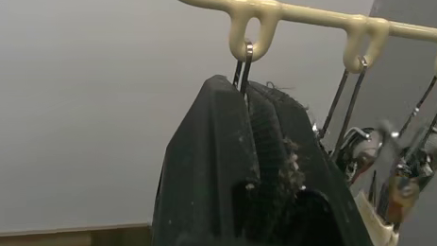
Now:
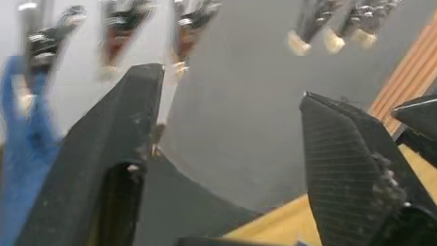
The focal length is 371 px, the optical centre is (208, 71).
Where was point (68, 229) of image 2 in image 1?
on the gripper
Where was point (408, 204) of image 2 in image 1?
on the gripper
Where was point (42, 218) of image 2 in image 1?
on the gripper
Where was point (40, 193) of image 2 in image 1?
on the gripper
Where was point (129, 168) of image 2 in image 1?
on the gripper
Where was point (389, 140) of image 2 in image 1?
on the gripper
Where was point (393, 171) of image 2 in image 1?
on the gripper
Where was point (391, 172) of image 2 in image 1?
on the gripper
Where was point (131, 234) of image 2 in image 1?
on the gripper
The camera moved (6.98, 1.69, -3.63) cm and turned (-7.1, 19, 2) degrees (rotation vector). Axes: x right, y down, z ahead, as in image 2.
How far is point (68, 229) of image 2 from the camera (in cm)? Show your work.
Match in image 1: it moves with the camera, so can't triangulate
Estimated depth ≈ 5.6 cm
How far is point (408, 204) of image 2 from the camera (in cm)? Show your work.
Match in image 1: it moves with the camera, so can't triangulate
Estimated depth ≈ 6.0 cm
